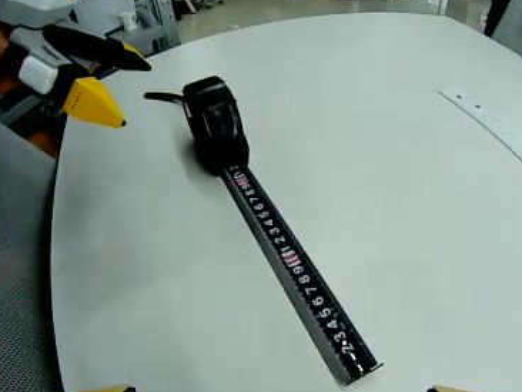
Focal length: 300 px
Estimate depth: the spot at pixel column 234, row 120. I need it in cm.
28.3cm.
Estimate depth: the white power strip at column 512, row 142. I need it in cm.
32.9cm.
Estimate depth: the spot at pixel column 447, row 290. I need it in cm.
20.7cm.
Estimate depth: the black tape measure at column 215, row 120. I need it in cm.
27.8cm.
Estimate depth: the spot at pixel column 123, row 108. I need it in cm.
45.2cm.
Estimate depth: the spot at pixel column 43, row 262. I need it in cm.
28.6cm.
